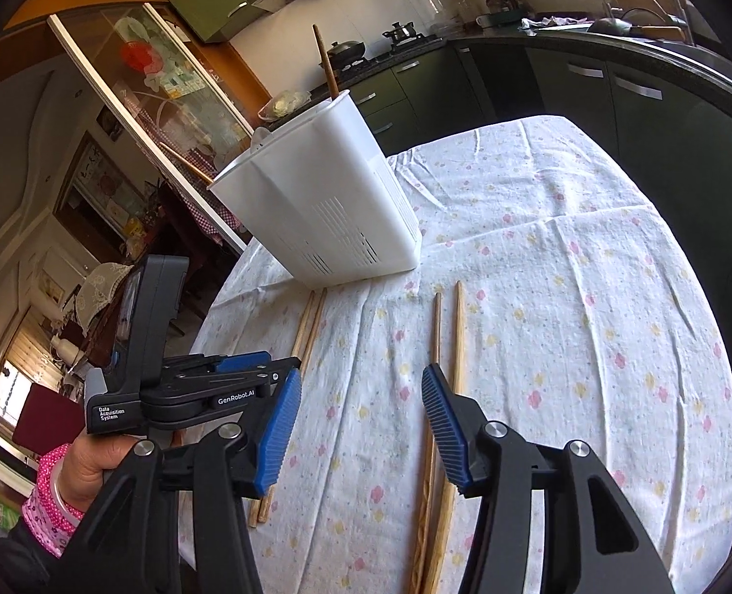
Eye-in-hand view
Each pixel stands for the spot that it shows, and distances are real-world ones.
Q: Give an estimate of the distance between the spot at pixel (355,460) and the spot at pixel (207,68).
A: 209.9 centimetres
Q: i need the depth for the spot at pixel (411,73)
A: 134.5 centimetres
Q: How far from the camera would you say the spot at pixel (335,526) is?
A: 15.1 centimetres
Q: The spot at pixel (355,460) — depth?
A: 17.8 centimetres
Q: The spot at pixel (410,316) is it farther from camera than the spot at pixel (365,534)?
A: yes
Q: I'd like the distance from the camera to the spot at pixel (207,68).
A: 124.4 centimetres
Q: What's the distance from my viewpoint to the spot at pixel (201,400)?
A: 14.6 centimetres
